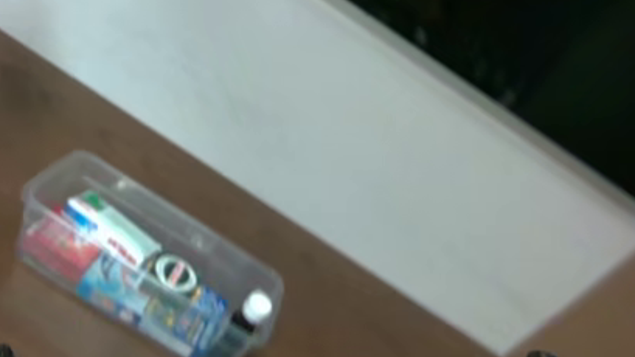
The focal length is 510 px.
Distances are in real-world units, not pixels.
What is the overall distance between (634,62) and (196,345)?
2.737ft

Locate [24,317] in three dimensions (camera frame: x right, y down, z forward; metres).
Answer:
(-0.321, 0.152, 0.512)

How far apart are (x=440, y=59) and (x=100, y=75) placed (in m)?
0.612

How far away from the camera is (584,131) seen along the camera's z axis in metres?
0.946

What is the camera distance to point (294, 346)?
715mm

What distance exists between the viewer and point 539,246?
94.4 centimetres

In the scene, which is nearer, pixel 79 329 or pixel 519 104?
pixel 79 329

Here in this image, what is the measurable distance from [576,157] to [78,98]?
905 mm

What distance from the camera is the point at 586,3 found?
872 millimetres

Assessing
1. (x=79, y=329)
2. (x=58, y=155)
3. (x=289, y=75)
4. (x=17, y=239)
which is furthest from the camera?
(x=289, y=75)

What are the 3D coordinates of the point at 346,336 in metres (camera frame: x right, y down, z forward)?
(0.045, 0.253, 0.802)

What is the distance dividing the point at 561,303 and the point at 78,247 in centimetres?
87.1

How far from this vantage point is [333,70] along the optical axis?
0.839 metres

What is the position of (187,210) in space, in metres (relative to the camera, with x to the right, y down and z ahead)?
(-0.216, 0.053, 0.811)

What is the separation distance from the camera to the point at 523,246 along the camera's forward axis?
0.946m

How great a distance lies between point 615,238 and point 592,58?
312mm

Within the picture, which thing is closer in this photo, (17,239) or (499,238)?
(17,239)

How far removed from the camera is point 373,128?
2.871 feet

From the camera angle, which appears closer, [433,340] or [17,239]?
[17,239]

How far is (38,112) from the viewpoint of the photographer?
784 mm

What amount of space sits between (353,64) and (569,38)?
0.367m

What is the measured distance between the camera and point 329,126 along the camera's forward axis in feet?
2.893

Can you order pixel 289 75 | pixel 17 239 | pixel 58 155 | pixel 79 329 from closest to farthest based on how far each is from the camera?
pixel 79 329, pixel 17 239, pixel 58 155, pixel 289 75
